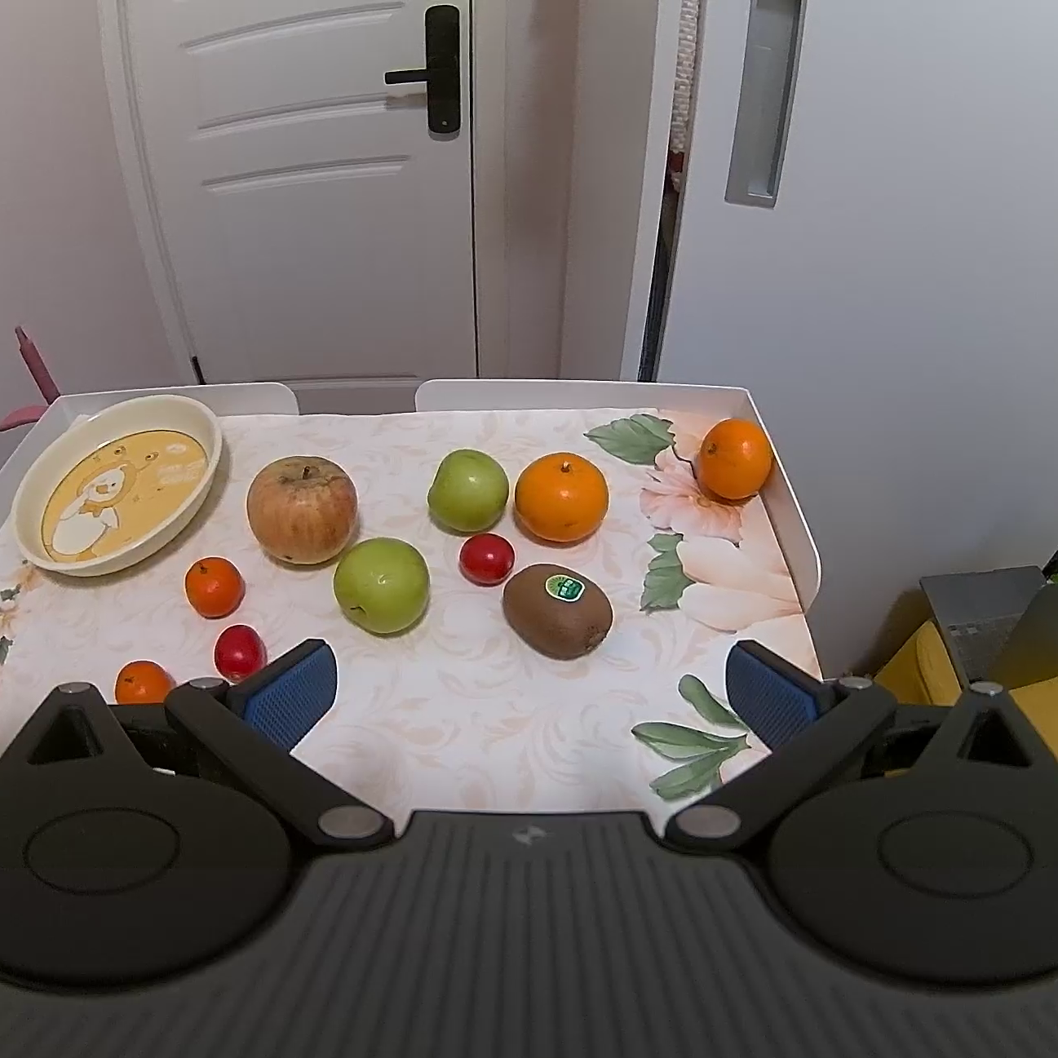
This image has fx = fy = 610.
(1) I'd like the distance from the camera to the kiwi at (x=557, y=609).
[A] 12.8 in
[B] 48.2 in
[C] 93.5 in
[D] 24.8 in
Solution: A
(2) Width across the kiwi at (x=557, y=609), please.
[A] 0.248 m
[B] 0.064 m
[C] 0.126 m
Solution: B
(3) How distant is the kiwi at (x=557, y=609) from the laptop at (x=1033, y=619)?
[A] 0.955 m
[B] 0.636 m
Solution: B
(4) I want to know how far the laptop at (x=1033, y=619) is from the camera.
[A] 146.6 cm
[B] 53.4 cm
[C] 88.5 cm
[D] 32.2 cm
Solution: B
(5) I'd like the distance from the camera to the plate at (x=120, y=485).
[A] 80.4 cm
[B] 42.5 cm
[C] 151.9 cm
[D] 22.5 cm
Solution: B
